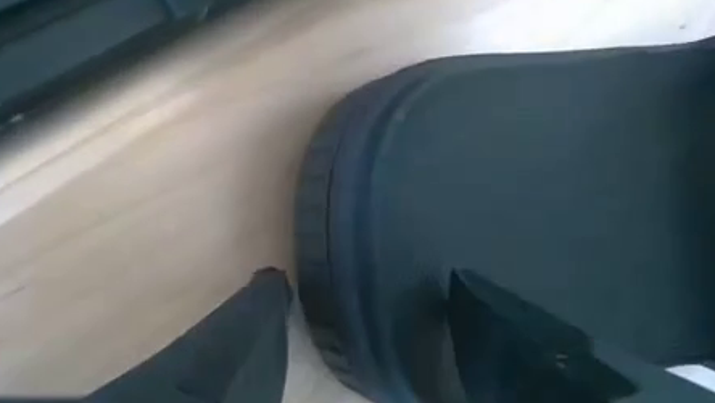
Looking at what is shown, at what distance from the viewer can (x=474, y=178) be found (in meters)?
0.116

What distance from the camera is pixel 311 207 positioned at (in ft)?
0.347

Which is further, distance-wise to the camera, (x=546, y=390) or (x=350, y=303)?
(x=350, y=303)

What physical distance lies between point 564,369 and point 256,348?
40 mm

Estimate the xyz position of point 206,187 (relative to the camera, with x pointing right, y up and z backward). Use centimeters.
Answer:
(-2.9, 0.3, -10.0)

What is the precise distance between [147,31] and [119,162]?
0.076 ft

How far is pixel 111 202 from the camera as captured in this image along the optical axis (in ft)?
0.293

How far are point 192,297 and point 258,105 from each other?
4.1 centimetres

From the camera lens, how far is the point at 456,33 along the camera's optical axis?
0.140 metres

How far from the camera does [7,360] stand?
0.079 metres

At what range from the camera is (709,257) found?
163 millimetres

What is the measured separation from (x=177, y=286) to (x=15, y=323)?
28 millimetres

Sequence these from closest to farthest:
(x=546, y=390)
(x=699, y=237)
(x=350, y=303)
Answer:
(x=546, y=390), (x=350, y=303), (x=699, y=237)

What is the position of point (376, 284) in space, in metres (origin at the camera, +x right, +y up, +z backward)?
(0.003, -0.016, -0.100)

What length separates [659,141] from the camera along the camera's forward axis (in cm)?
15.2

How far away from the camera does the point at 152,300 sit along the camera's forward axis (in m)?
0.093

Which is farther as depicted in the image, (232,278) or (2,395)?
(232,278)

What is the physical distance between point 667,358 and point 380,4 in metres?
0.123

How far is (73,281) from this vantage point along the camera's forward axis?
0.085 meters

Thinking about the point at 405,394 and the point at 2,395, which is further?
the point at 405,394

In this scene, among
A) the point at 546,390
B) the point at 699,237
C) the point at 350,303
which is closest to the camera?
the point at 546,390

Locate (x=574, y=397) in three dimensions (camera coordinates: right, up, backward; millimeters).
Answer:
(25, -23, -63)

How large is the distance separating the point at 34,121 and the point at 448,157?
0.255 feet
